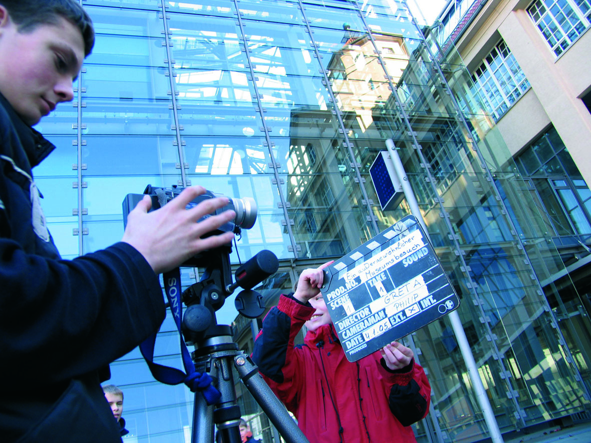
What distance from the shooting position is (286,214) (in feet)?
23.5

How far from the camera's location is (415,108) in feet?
31.2

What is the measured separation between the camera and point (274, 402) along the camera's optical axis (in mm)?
1414

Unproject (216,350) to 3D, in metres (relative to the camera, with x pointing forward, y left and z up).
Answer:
(1.38, 0.26, -0.42)

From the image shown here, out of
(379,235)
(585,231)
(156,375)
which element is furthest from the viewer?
(585,231)

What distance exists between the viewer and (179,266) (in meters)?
0.89

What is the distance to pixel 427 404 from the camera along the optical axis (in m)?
2.41

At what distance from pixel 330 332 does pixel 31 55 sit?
2292 mm

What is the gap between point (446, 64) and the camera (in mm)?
10344

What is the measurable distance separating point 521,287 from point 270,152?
17.8 ft

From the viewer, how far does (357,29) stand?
1029 centimetres

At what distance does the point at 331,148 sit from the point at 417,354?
4091 mm

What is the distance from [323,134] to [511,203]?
4307mm

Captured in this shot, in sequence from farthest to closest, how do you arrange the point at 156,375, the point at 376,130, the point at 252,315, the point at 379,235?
the point at 376,130
the point at 379,235
the point at 252,315
the point at 156,375

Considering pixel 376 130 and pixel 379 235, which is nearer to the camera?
pixel 379 235

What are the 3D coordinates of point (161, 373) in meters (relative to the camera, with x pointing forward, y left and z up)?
(1.10, 0.35, -0.39)

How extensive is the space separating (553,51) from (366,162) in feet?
26.8

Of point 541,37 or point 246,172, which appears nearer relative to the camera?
point 246,172

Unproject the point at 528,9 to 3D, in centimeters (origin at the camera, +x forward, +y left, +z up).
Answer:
(1293, -707, 644)

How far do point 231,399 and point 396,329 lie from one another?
1150mm

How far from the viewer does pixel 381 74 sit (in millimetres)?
9648

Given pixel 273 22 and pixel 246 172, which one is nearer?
pixel 246 172

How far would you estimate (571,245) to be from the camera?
10.7 metres
